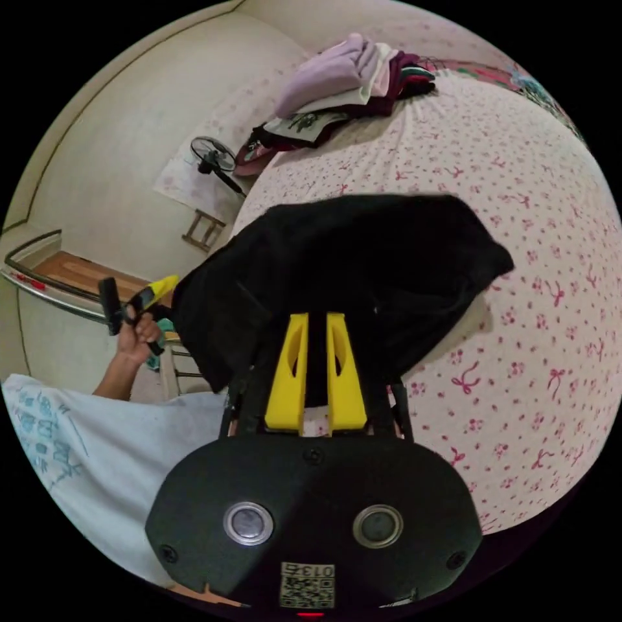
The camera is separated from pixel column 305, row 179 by 434 millimetres.
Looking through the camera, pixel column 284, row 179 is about 515 millimetres away.
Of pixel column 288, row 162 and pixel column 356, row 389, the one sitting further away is pixel column 288, row 162.
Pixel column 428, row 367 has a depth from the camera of 176 millimetres.
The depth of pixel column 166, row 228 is 1355 millimetres.
